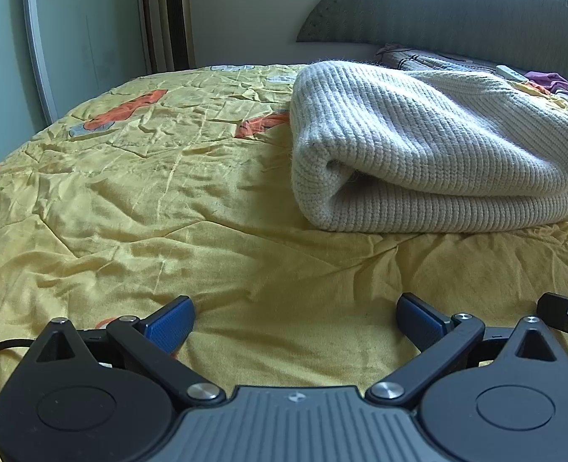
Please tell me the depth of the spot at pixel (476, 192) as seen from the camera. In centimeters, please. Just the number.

16.8

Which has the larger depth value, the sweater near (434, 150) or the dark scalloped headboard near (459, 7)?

dark scalloped headboard

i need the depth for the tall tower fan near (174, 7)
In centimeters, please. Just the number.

99.1

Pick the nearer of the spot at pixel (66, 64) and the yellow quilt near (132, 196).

yellow quilt near (132, 196)

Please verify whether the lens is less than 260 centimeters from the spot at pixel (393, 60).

yes

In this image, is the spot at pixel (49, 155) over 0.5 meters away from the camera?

no

